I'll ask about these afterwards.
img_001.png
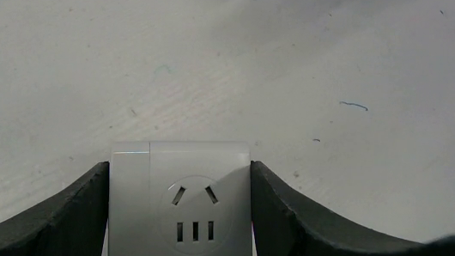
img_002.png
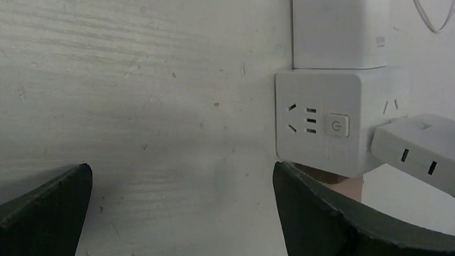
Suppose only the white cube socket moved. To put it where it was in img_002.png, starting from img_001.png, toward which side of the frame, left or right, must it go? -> right
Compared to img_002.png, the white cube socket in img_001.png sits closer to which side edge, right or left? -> left
